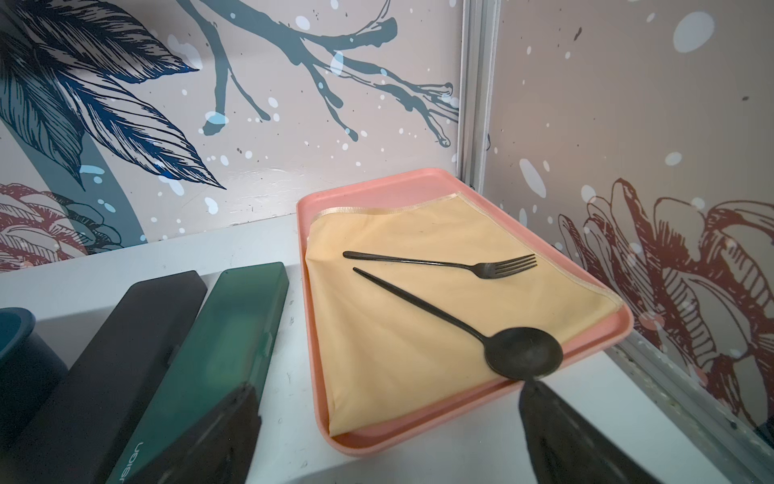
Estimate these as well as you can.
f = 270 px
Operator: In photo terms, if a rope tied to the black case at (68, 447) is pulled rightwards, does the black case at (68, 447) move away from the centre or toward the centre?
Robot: toward the centre
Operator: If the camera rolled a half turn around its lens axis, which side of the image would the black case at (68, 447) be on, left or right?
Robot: right
